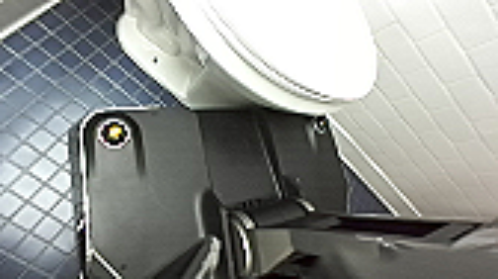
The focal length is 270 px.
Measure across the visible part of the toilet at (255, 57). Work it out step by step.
Physical size ≈ 67.6 cm
Edges: (131, 57), (374, 57)
Size in the image = 374 - 131 = 243 px
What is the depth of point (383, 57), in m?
0.76
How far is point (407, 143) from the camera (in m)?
0.97
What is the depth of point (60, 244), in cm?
64.9
